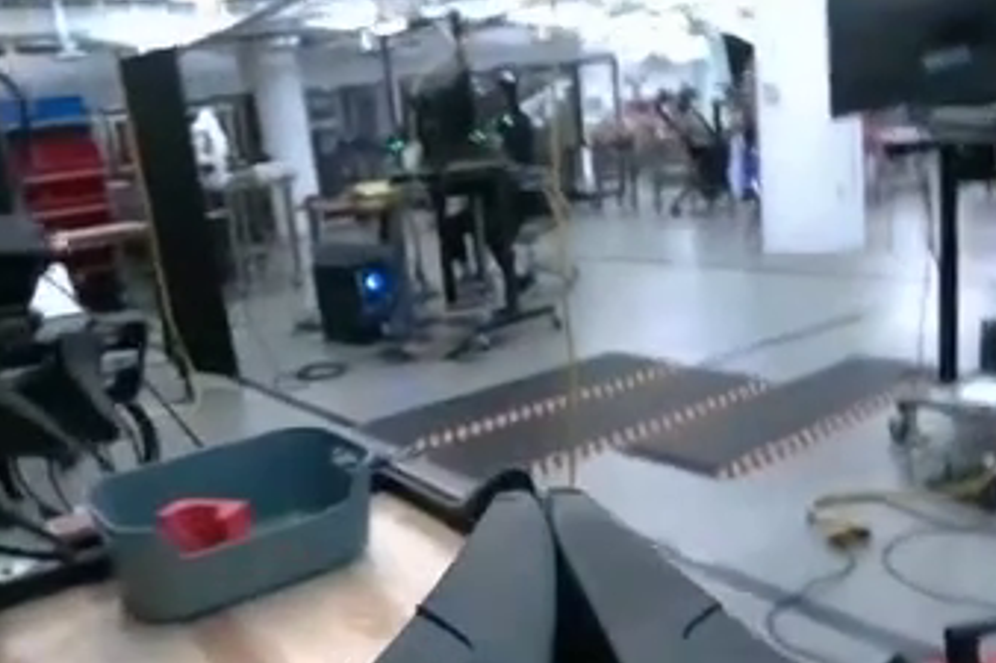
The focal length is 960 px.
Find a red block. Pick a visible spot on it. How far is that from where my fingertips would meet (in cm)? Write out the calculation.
Where the fingertips would meet: pixel (525, 537), depth ≈ 10.9 cm
Red block: pixel (201, 520), depth ≈ 71.4 cm
Ahead = object depth - fingertip depth = 71.4 - 10.9 = 60.5 cm
Right of the fingertips ≈ -18.3 cm
Down from the fingertips ≈ 9.0 cm
Total distance = √(ahead² + right² + down²) = √(60.5² + (-18.3)² + 9.0²) = 63.8 cm
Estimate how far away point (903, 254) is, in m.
5.84
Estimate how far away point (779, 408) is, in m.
3.91
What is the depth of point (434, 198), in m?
5.65
